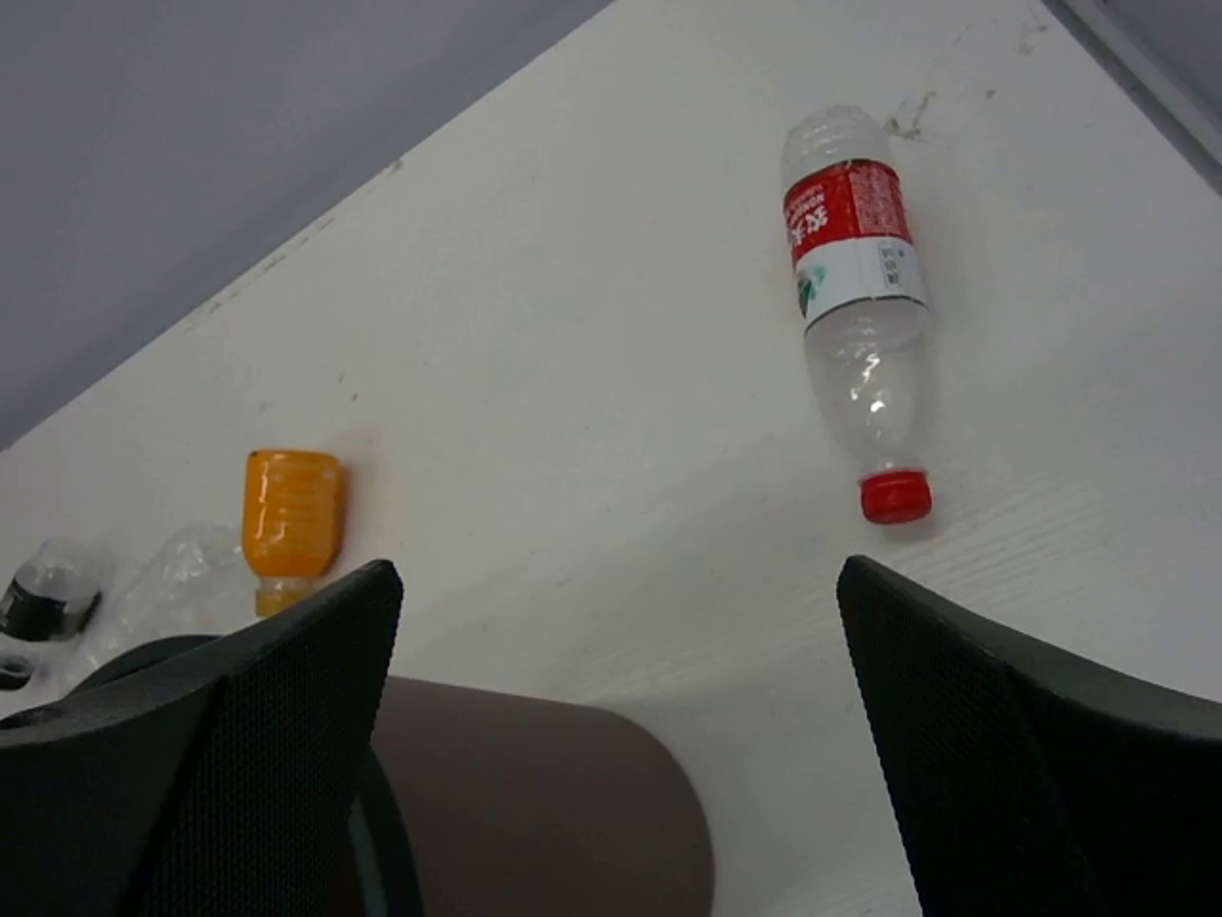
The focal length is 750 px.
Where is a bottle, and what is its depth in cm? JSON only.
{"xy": [850, 239], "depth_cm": 37.1}
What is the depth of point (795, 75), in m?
0.49
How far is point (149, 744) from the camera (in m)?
0.07
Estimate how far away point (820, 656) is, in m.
0.38
